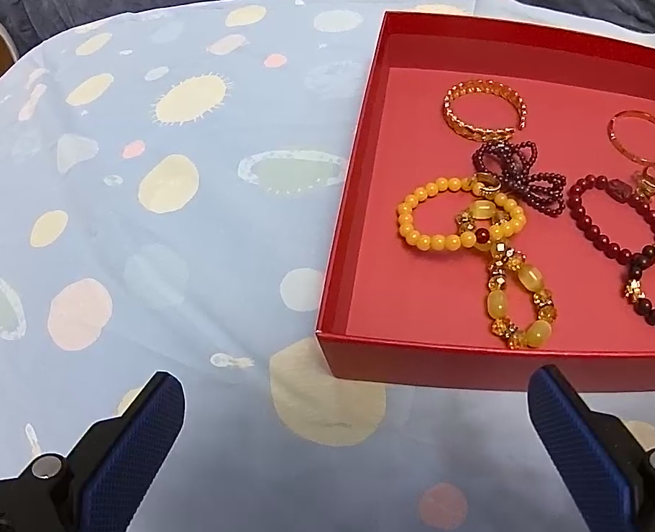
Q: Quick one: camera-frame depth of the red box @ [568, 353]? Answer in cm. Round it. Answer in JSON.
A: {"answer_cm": 13}
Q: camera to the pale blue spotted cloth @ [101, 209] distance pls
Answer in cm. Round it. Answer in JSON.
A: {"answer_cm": 26}
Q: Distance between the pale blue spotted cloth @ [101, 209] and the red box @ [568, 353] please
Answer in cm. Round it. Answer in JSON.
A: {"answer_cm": 27}
